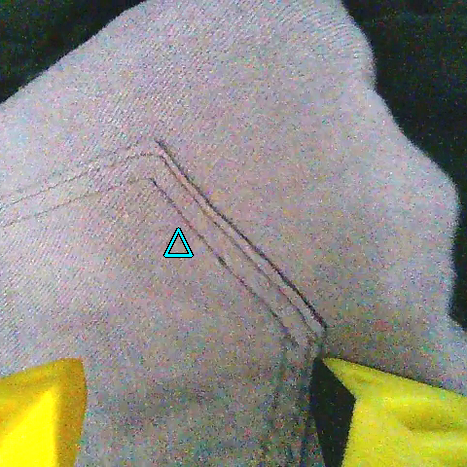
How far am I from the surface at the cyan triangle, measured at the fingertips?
approx 35 millimetres
